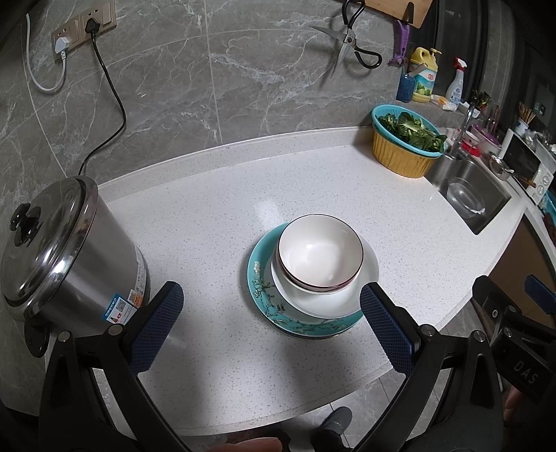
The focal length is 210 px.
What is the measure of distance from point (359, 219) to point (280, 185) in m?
0.211

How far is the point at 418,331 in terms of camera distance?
6.5 cm

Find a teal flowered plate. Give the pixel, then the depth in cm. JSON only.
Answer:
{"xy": [261, 288], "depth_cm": 32.9}

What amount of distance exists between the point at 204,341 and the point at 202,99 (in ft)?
1.694

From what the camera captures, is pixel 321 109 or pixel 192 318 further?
pixel 321 109

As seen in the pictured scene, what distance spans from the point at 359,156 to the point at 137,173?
2.223 ft

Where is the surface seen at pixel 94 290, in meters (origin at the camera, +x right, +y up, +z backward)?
(-0.242, -0.086, -0.212)

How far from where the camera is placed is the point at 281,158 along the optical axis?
2.027ft

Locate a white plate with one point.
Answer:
(346, 298)

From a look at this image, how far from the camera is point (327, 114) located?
1.925 feet

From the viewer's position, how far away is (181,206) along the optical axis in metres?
0.494

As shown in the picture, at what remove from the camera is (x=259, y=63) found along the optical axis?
16.28 inches

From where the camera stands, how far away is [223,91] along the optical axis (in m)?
0.443

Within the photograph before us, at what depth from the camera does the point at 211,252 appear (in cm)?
41.2

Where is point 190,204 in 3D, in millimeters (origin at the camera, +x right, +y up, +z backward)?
(-195, 54, -498)

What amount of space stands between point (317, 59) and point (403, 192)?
44.3cm

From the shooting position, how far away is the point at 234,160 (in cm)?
59.2

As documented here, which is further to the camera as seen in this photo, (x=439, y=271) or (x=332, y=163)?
(x=332, y=163)

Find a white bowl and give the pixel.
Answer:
(320, 251)
